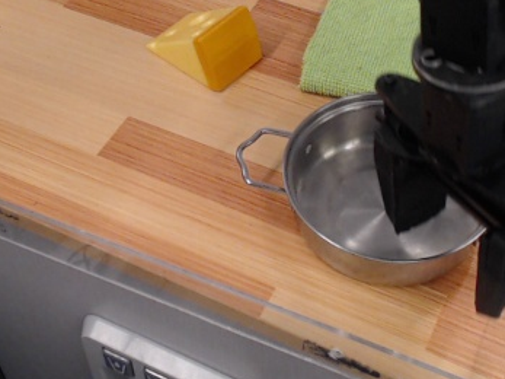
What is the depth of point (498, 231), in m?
0.317
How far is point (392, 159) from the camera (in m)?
0.353
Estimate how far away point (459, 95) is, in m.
0.284
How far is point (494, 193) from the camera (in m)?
0.307
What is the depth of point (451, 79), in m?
0.286
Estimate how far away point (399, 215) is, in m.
0.378
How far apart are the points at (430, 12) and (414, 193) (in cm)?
11.5
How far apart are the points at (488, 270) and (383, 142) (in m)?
0.065
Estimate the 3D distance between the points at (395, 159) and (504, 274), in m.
0.064
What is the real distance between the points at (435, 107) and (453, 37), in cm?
3.6
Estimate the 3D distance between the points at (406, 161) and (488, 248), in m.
0.054
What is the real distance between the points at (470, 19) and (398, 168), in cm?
10.2
